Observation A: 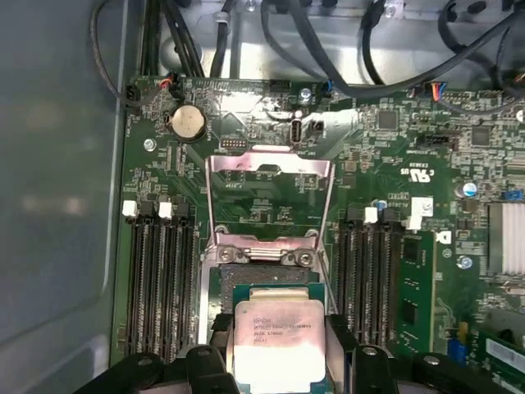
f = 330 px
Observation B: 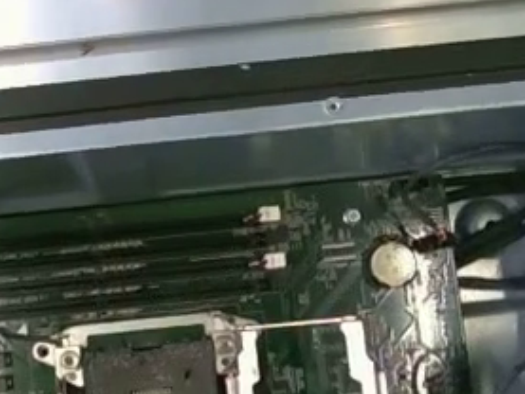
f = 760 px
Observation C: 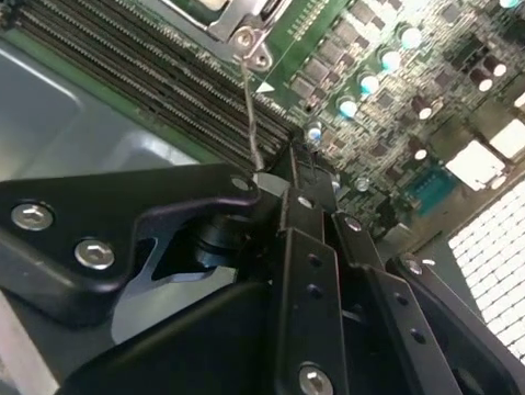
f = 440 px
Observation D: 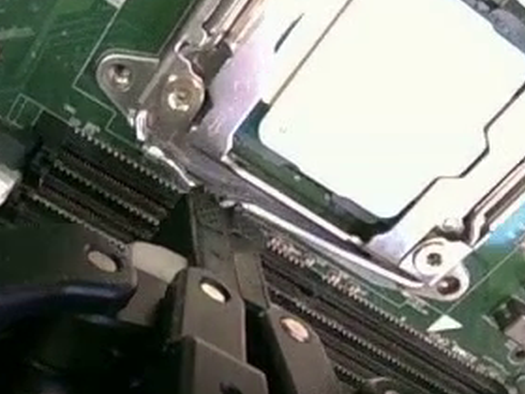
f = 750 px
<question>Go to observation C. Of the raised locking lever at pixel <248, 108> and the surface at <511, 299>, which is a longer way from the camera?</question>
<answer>the raised locking lever at pixel <248, 108></answer>
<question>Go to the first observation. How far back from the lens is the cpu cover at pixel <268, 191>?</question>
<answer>roughly 19.8 cm</answer>
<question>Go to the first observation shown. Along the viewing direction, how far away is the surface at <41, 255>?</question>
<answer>roughly 13.3 cm</answer>
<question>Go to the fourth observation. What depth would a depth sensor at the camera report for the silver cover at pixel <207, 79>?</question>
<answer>roughly 15.4 cm</answer>
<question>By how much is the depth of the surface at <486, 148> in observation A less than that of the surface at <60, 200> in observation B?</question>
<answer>13.4 cm</answer>
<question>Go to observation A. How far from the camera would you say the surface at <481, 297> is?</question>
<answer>roughly 19.4 cm</answer>
